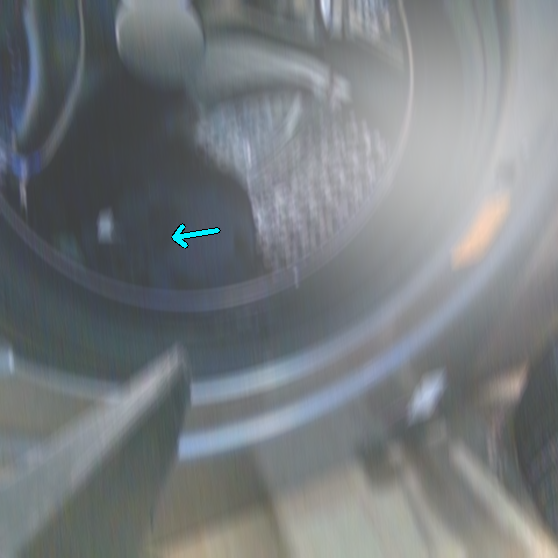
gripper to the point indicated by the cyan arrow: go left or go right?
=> Left, no doubt.
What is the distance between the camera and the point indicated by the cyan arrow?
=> Roughly 48.1 cm.
